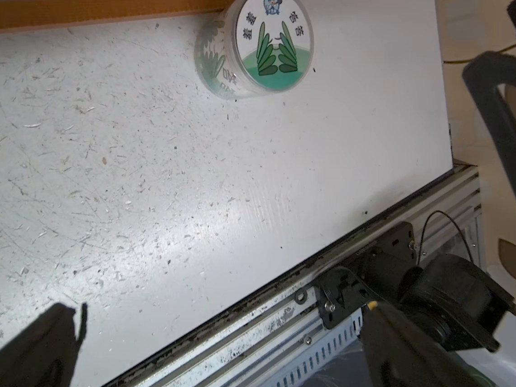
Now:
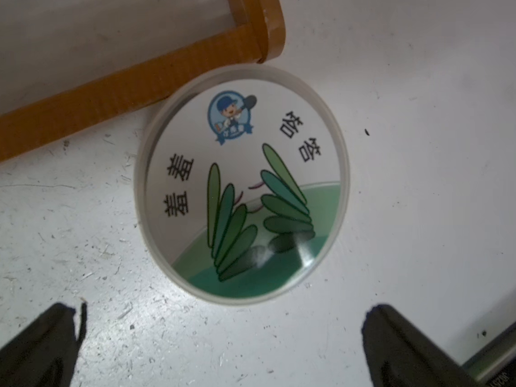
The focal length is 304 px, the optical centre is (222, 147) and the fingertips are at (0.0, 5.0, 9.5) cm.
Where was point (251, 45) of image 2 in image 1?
out of view
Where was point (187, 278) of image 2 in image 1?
[246, 68]
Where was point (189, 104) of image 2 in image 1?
out of view
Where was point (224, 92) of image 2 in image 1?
out of view
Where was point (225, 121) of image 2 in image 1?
[270, 5]
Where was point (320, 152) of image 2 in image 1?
[303, 33]
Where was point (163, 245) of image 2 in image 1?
[240, 50]
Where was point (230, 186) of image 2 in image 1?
[268, 34]
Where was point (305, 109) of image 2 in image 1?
[299, 12]
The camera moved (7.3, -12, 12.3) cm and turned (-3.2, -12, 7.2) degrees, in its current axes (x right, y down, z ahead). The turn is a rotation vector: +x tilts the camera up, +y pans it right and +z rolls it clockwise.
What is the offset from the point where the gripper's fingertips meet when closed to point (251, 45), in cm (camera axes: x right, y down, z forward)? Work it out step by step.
Same point in image 1: out of view, so can't triangulate
Depth by eye ≈ 16.6 cm
Right of the camera ≈ 1.5 cm
Down from the camera ≈ -5.2 cm
From the fingertips = (right, down, depth) − fingertips = (1.5, -5.2, 16.6) − (0.0, 5.0, 9.5) = (1.5, -10.2, 7.1) cm
Between the fingers? no
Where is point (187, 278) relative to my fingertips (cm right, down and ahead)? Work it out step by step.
Same point in image 1: (246, 68)
Lens distortion: small
Corrected for the turn = (246, 68) rotated by (3.2, 12, -7.2) degrees = (301, 40)
Disparity in y = 40 − 278 = -238 px
Pixels from centre = 40 − 147 = -107 px
Depth = (focal length × move down − pixels from centre × move ahead) ÷ disparity = (304 × (-12) − (-107) × 12.3) ÷ (-238) = (-3648 − (-1316.1)) ÷ (-238) = -2331.9 ÷ (-238) = 9.8 cm
Right of the camera ≈ -1.1 cm
Down from the camera ≈ 3.9 cm
From the fingertips = (right, down, depth) − fingertips = (-1.1, 3.9, 9.8) − (0.0, 5.0, 9.5) = (-1.1, -1.1, 0.3) cm
Between the fingers? maybe
